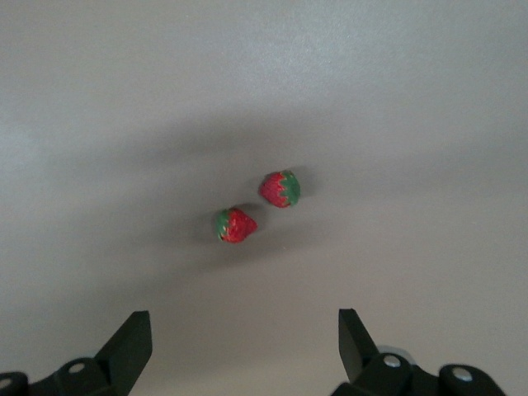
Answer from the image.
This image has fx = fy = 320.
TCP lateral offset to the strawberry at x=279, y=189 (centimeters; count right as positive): +2.4
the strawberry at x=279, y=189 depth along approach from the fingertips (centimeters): 12.4
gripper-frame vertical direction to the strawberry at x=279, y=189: up
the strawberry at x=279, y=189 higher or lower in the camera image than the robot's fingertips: higher
